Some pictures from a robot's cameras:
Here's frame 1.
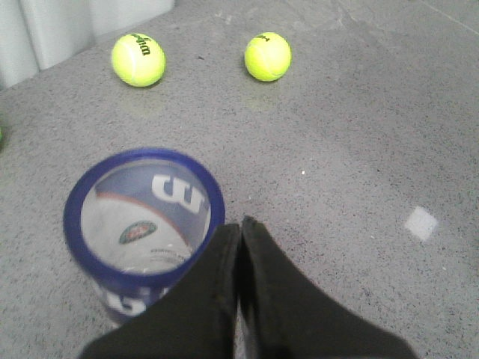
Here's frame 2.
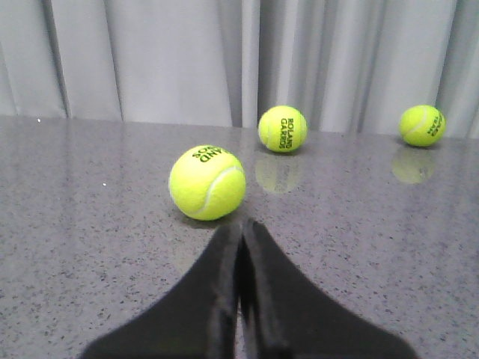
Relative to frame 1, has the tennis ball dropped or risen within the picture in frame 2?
dropped

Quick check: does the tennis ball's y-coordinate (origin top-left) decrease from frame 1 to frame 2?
no

